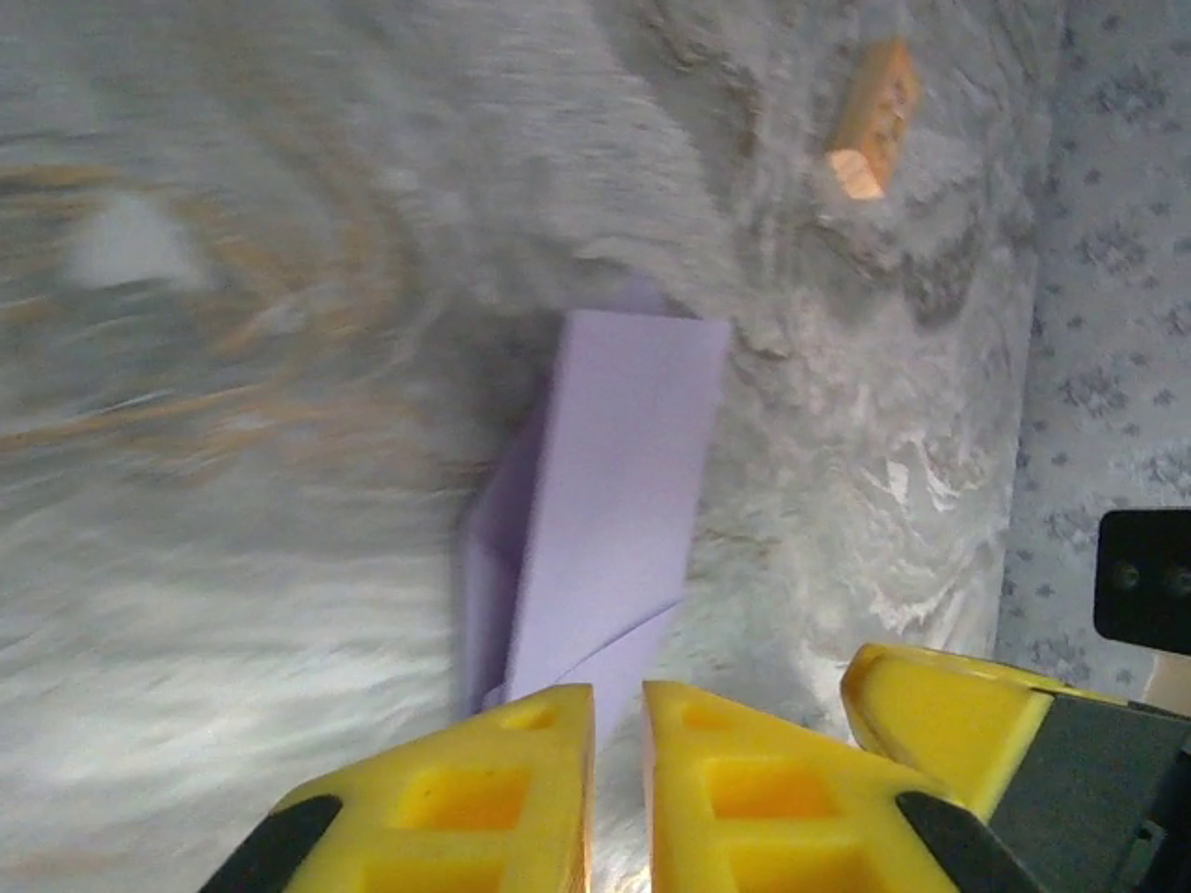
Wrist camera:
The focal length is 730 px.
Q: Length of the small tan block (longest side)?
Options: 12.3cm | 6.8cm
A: 6.8cm
